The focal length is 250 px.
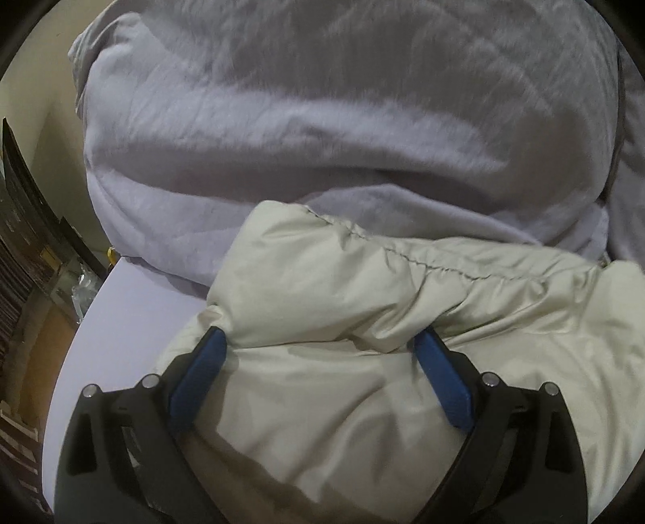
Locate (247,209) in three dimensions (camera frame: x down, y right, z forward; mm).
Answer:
(-32, -45, 144)

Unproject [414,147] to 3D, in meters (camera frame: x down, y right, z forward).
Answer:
(-0.054, 0.043, 0.103)

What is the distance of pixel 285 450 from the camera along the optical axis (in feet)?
0.23

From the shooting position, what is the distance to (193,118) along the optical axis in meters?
0.11

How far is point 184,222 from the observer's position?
156 mm

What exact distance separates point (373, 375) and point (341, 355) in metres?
0.02

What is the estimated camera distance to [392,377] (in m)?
0.10

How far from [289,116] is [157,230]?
13.2cm

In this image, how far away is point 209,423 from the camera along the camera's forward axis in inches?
2.96

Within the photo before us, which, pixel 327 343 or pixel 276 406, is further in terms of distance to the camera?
pixel 327 343

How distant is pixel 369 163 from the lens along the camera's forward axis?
0.369ft

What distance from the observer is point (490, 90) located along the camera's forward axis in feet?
0.24

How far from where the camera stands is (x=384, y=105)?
97 mm

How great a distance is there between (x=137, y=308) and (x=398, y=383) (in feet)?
0.74

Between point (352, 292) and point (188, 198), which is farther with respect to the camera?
point (188, 198)

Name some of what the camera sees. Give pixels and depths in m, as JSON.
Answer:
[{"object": "lilac bed", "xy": [128, 322], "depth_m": 0.177}, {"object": "cream puffer jacket", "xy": [403, 322], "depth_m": 0.100}]

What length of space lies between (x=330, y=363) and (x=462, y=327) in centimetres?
6.6
